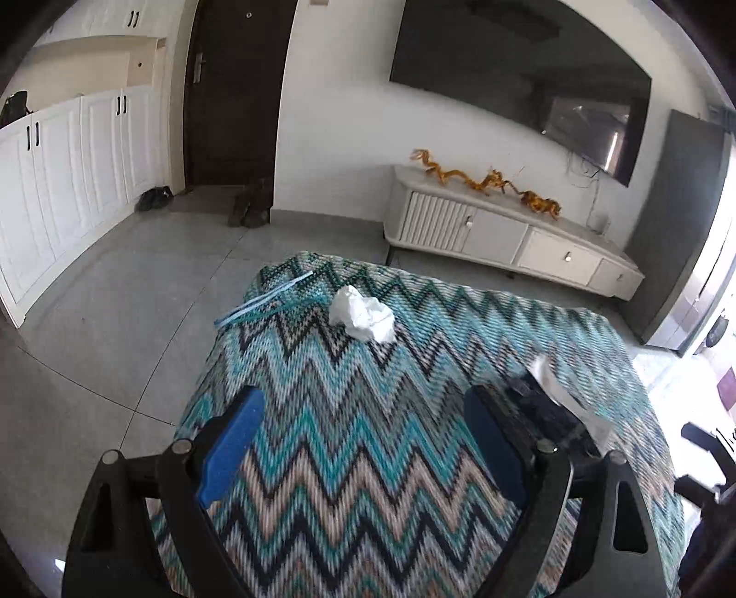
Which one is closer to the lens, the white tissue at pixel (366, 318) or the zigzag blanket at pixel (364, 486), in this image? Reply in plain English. That's the zigzag blanket.
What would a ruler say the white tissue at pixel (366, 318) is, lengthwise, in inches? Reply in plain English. 2.6 inches, roughly.
